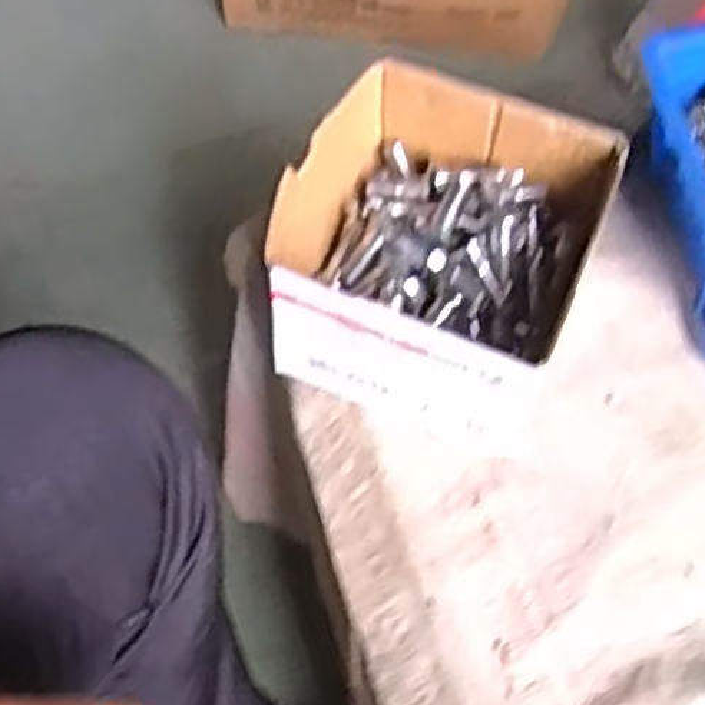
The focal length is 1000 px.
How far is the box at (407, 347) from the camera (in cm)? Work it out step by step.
Edge pixels: (471, 84), (368, 403)
Actual span ~ 16.5 cm
Apparent span = sqrt((471 - 368)**2 + (403 - 84)**2) = 335 px
Distance from the camera = focal length * actual span / apparent span = 1000 * 16.5 / 335 = 49.3 cm
